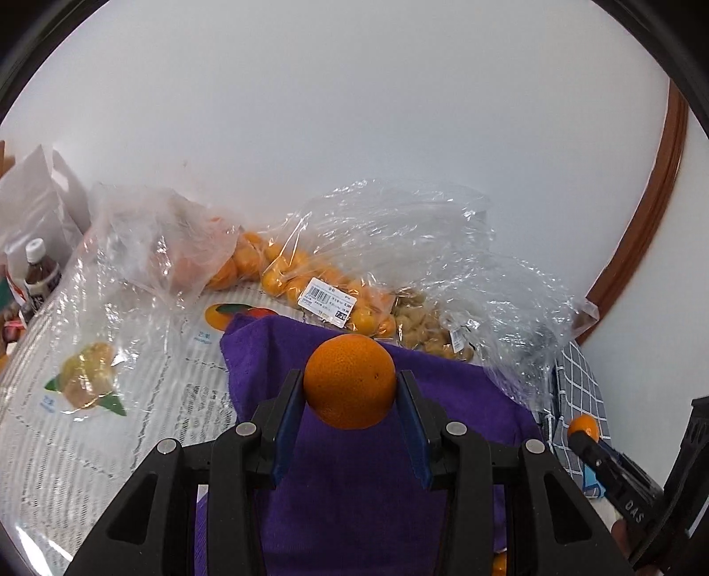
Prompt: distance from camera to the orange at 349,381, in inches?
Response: 4.1

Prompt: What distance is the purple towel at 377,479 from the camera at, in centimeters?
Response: 18.6

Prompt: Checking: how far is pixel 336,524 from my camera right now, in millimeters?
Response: 146

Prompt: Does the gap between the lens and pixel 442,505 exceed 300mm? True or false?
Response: False.

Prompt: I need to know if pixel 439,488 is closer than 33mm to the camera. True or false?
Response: False.

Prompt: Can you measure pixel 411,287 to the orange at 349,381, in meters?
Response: 0.264

